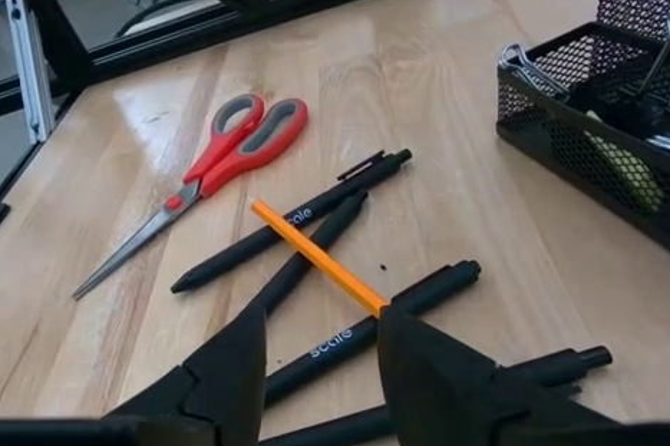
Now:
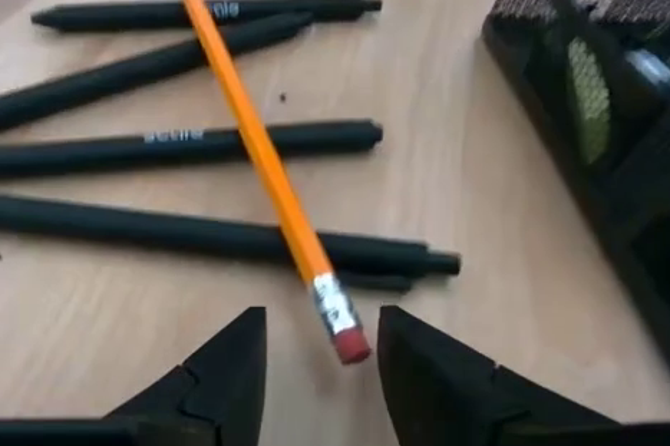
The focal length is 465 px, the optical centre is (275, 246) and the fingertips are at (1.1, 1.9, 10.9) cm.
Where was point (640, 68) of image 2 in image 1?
[663, 150]
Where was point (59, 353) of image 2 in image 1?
out of view
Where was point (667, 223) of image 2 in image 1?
out of view
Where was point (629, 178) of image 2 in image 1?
out of view
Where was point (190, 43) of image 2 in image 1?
[294, 257]
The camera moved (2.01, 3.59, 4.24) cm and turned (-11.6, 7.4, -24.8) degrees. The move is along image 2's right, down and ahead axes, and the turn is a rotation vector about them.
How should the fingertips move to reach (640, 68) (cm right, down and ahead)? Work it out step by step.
Same point in image 1: (663, 150)
Lens distortion: small
Without the rotation = (663, 150) rotated by (11.6, -7.4, 24.8) degrees = (603, 216)
Shift in y = 216 − 68 = 148 px
Pixels from centre = 216 − 246 = -30 px
Depth = (focal length × move down − pixels from centre × move ahead) ÷ shift = (465 × 3.59 − (-30) × 4.24) ÷ 148 = (1669.35 − (-127.2)) ÷ 148 = 1796.55 ÷ 148 = 12.1 cm
Right of the camera ≈ 9.6 cm
Down from the camera ≈ -4.8 cm
Offset = (right, down, depth) − fingertips = (9.6, -4.8, 12.1) − (1.1, 1.9, 10.9) = (8.5, -6.7, 1.2) cm
Between the fingers? no
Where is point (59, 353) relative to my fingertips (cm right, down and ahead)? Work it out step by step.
Same point in image 1: out of view, so can't triangulate
Estimated depth ≈ 10.7 cm
Right of the camera = (x − centre x) × depth ÷ focal length = (59 − 275) × 10.7 ÷ 465 = -5.0 cm
Down from the camera = (y − centre y) × depth ÷ focal length = (353 − 246) × 10.7 ÷ 465 = 2.5 cm
Offset = (right, down, depth) − fingertips = (-5.0, 2.5, 10.7) − (1.1, 1.9, 10.9) = (-6.1, 0.6, -0.2) cm
Between the fingers? no
